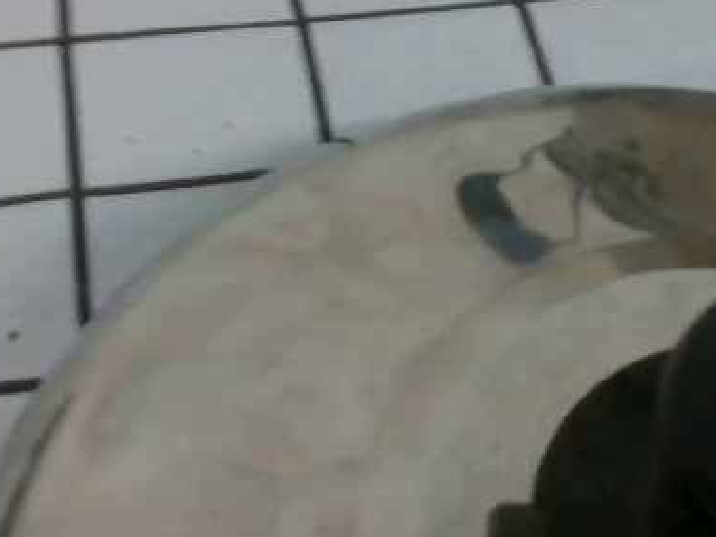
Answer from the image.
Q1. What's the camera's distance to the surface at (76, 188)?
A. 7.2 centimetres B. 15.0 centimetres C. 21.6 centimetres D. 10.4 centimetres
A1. C.

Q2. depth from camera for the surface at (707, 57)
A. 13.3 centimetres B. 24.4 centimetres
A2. B.

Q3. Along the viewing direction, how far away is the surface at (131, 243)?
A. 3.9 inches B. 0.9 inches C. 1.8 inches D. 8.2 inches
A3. D.

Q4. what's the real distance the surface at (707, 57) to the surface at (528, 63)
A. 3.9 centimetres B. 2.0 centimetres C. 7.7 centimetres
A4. A.

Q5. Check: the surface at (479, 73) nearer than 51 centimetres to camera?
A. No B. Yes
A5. B.

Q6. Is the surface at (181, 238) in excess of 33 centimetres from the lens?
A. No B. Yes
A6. A.

